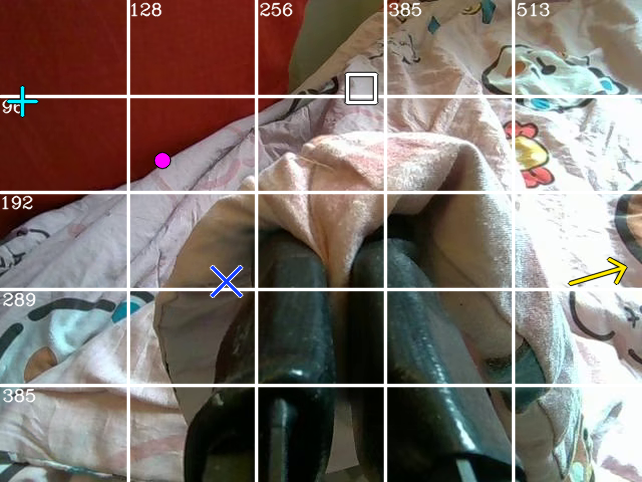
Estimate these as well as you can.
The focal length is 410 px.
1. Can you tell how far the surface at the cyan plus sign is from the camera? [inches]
13.1 inches.
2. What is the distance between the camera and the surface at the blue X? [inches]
4.3 inches.
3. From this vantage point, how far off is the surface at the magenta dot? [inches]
20.4 inches.
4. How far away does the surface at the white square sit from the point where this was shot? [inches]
23.6 inches.
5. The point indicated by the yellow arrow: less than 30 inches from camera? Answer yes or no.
Yes.
